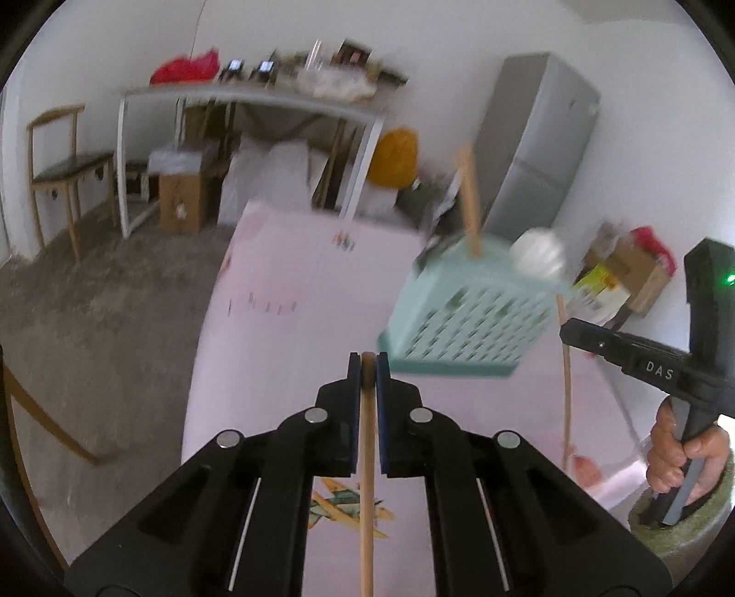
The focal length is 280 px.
The depth of the thin wooden chopstick at (366,482) is 4 in.
Between the cardboard box at (182,202) and the white utensil at (538,253), the object deeper in the scene is the cardboard box.
By my estimate, the mint-green perforated basket at (464,322) is 10 in from the camera.
A straight line from the yellow bag at (395,156) to the white utensil at (538,253) would be 62 in long.
In the real scene, the surface at (555,230) and the thin wooden chopstick at (366,482) are separated by 91 in, point to point.
The picture puts the grey fridge at (538,138) at a depth of 55 in.
Comparing how far the yellow bag at (395,156) and the pink table at (285,276) are from the camera, the farther is the yellow bag.
